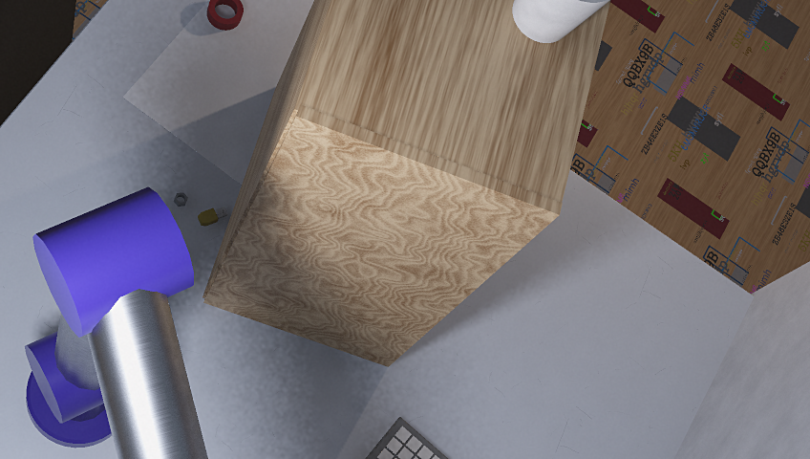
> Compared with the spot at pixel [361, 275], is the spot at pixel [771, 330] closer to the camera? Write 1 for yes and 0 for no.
0
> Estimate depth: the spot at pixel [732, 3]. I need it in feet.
That's 10.1 feet.
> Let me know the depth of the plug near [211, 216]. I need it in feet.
That's 5.9 feet.
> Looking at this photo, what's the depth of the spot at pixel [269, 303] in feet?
Somewhere near 5.6 feet.
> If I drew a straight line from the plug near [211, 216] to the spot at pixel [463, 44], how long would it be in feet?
Roughly 2.0 feet in a straight line.
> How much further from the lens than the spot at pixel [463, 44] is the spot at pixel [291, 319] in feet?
It's 1.5 feet farther away.
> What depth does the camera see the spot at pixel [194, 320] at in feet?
About 5.8 feet.
